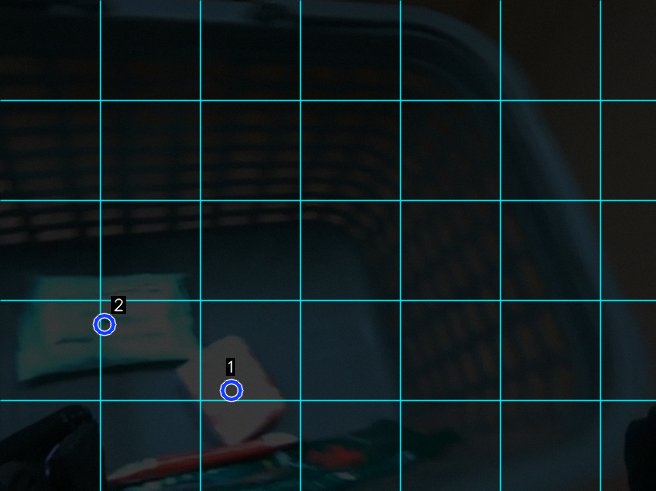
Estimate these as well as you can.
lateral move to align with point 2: left: 207 mm
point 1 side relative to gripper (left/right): left
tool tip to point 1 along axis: 275 mm
